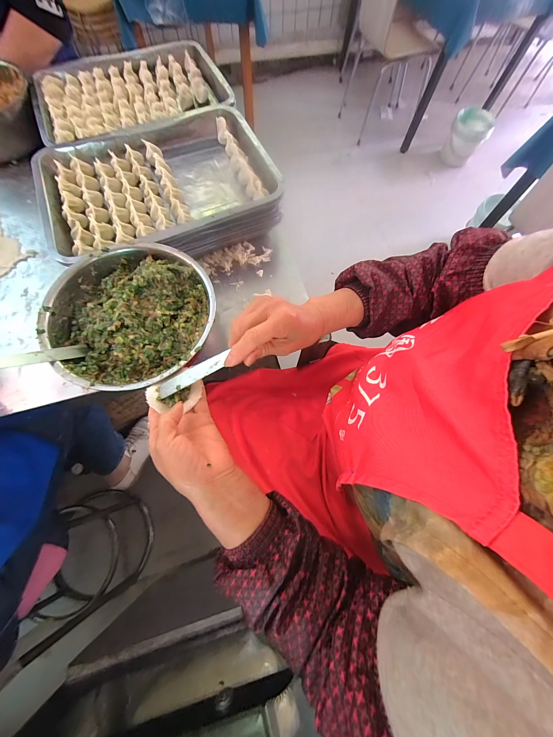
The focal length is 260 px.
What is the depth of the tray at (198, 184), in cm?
48.1
